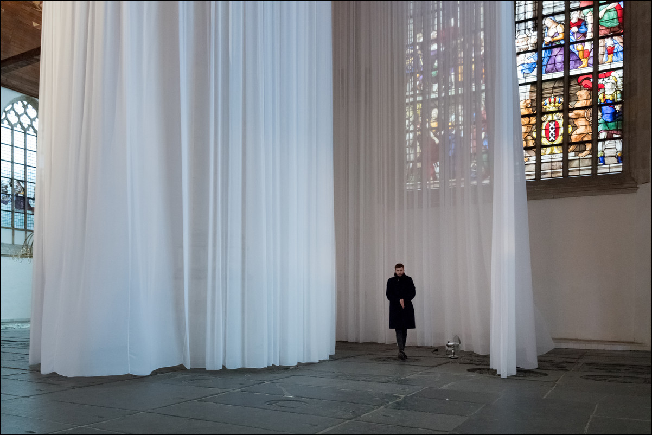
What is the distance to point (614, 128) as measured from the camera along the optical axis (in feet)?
33.4

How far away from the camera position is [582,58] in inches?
419

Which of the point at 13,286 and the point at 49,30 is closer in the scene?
the point at 49,30

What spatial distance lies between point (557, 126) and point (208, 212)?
7240 millimetres

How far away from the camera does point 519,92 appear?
11227mm

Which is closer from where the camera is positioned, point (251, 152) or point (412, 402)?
point (412, 402)

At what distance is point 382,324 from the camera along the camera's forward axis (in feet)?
32.6

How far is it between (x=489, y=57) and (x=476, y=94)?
0.58 metres

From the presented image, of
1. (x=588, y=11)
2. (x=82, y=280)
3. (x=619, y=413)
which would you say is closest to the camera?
(x=619, y=413)

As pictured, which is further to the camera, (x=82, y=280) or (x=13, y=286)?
(x=13, y=286)

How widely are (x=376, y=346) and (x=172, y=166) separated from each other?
4.71m

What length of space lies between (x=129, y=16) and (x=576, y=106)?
8049 millimetres

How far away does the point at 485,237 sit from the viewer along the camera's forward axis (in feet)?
28.7

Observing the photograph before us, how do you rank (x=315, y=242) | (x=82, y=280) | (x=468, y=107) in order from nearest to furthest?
(x=82, y=280)
(x=315, y=242)
(x=468, y=107)

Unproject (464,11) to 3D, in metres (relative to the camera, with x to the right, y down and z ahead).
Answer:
(2.19, -3.27, 9.11)

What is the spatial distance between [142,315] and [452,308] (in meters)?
5.18

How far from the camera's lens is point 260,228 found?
6.58 meters

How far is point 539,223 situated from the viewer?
10078 millimetres

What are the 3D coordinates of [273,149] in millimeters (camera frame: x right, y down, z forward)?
(-634, -819, 6945)

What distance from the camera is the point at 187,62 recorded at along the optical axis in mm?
6590

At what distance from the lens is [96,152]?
592cm

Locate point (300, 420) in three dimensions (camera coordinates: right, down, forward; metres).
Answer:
(-0.17, 1.40, 3.94)

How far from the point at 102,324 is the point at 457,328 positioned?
18.3 feet
